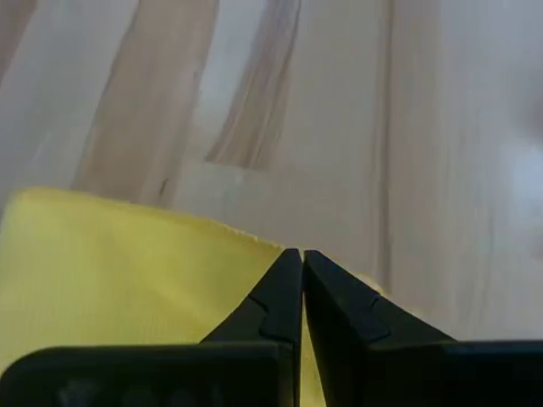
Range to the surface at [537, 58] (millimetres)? 232 millimetres
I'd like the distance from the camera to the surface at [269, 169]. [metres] 0.18 metres
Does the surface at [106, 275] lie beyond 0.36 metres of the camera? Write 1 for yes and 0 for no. 0
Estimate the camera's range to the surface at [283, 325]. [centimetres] 6 centimetres
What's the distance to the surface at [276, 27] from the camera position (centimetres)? 20 centimetres
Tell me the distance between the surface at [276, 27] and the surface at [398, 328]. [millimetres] 187 millimetres
